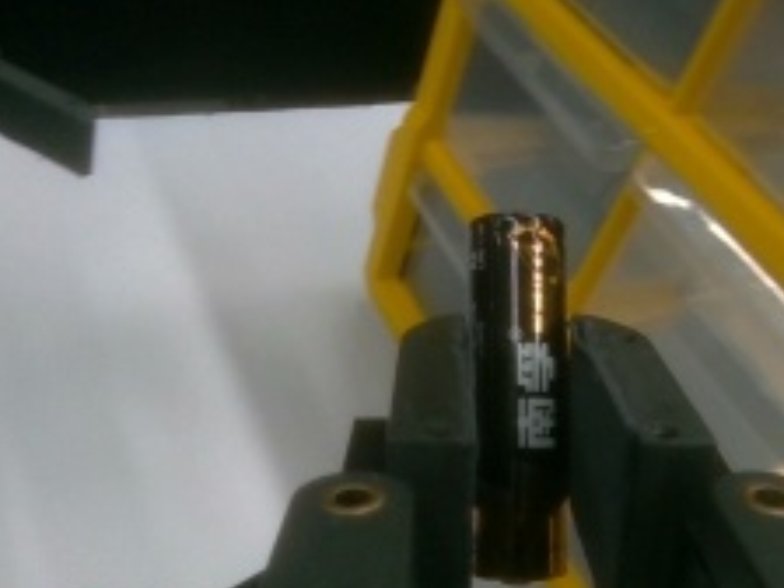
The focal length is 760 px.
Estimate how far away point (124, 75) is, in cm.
49.5
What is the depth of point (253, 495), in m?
0.350
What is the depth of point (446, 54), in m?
0.341
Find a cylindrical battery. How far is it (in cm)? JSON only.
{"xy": [516, 271], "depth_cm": 9.9}
